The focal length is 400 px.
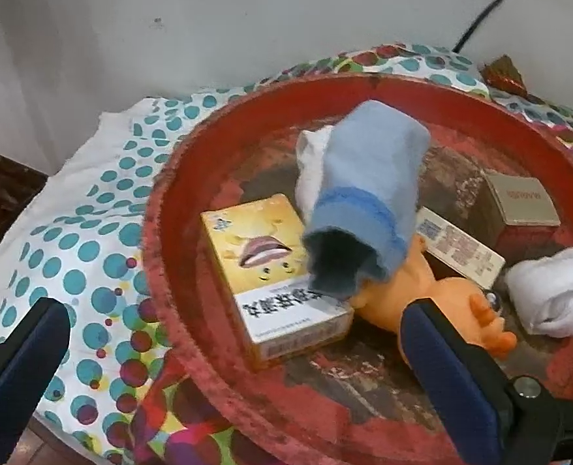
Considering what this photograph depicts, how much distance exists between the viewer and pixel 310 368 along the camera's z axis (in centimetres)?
19.6

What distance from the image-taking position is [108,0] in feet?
1.806

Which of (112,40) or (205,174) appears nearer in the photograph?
(205,174)

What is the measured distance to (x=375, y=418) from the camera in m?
0.177

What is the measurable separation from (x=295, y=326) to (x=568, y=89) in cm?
47.8

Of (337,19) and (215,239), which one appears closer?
(215,239)

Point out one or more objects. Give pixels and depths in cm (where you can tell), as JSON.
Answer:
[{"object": "white rolled sock", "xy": [557, 291], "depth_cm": 17.8}, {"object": "flat carton", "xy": [457, 248], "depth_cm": 21.5}, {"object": "blue sock", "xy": [368, 201], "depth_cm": 15.3}, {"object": "orange toy", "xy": [452, 306]}, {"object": "yellow box", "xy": [269, 270], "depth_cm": 19.8}, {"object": "brown box", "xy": [519, 201], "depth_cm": 22.1}]

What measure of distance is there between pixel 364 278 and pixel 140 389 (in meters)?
0.248

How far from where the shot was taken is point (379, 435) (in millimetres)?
171

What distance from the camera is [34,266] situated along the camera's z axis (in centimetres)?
35.6

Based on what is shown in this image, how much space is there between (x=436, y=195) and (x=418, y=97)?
0.353 ft

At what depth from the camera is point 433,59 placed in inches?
15.51

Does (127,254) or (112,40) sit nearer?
(127,254)

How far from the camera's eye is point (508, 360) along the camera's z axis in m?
0.197

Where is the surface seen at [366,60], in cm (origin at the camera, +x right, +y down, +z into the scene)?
(9.0, -18.2, 40.0)

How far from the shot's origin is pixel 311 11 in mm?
469

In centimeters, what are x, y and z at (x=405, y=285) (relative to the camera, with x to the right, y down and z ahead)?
(5.5, 2.5, 18.0)

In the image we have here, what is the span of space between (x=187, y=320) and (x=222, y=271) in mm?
33
